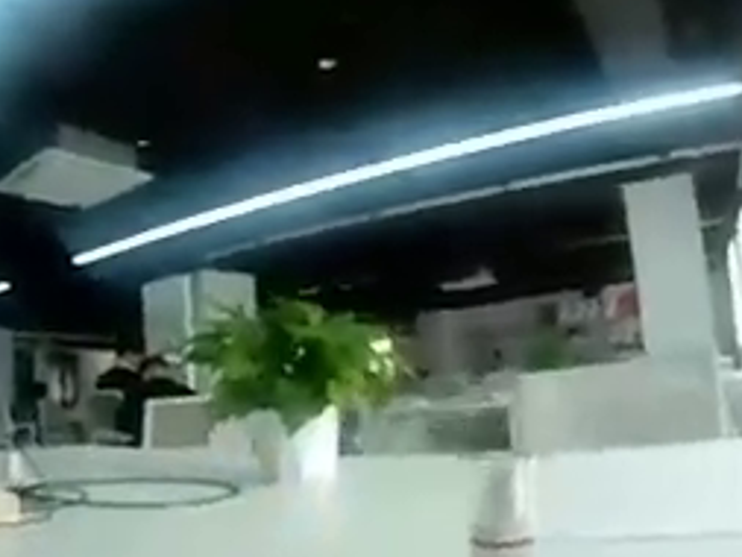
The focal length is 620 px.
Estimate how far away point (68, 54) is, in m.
3.034
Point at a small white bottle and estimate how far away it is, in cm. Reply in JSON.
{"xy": [508, 502], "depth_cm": 27.5}
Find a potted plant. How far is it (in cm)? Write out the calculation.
Location: (300, 362)
Edge pixels: (247, 418), (363, 324)
Apparent span = sqrt((363 - 247)^2 + (418 - 324)^2) = 149 px
Actual span ≈ 24.8 cm
Distance = focal length * actual span / apparent span = 620 * 24.8 / 149 = 103.2 cm
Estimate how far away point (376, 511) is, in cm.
77.4
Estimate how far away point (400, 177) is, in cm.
468.4
